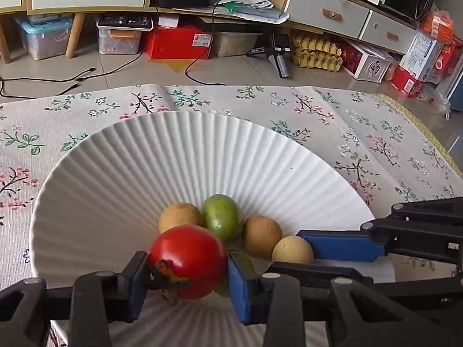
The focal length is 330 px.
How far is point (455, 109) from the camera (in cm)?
163.0
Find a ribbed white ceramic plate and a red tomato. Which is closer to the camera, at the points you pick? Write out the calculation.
Ribbed white ceramic plate: pixel (100, 204), depth: about 18.3 cm
Red tomato: pixel (191, 250), depth: about 14.3 cm
Depths: 14.3 < 18.3
Answer: red tomato
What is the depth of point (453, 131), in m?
1.428
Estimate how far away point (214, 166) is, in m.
0.234
